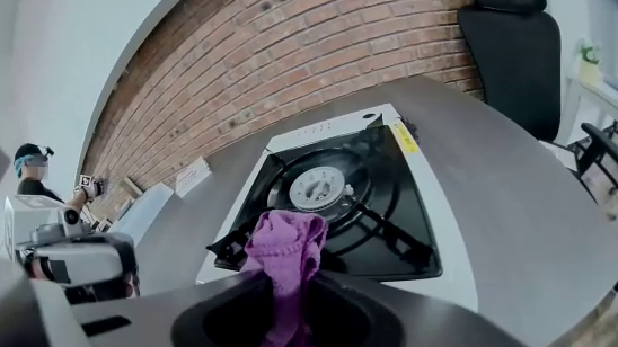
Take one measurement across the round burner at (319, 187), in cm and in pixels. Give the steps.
True size ≈ 6.7 cm
Endpoints: (291, 200), (343, 177)
Apparent size = √((343 − 291)² + (200 − 177)²) = 57 px
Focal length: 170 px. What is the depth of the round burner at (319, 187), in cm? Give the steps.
Depth = focal length × true size / apparent size = 170 × 6.7 / 57 = 20.0 cm
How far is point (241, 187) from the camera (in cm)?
46.5
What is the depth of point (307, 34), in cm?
50.2
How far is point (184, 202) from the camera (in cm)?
60.0
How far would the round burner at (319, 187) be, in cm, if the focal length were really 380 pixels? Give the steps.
Depth = focal length × true size / apparent size = 380 × 6.7 / 57 = 44.7 cm
